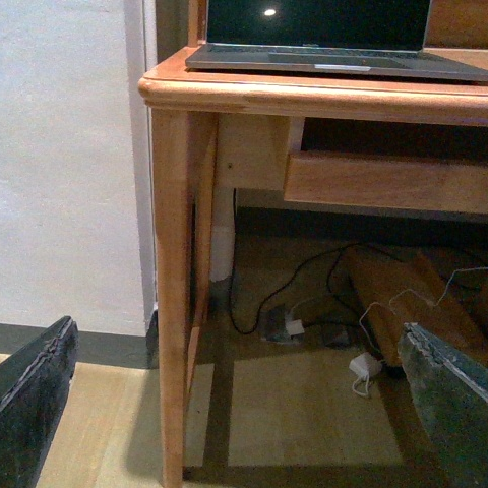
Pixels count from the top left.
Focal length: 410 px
**Question:** If the gripper were to line up with the desk leg at <183, 134>, would it shift left or right? Return JSON.
**Answer:** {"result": "left"}

**Question:** Guess how far the desk leg at <183, 134> is from the lens. Give it in centimeters. Return JSON.
**Answer:** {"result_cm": 39.1}

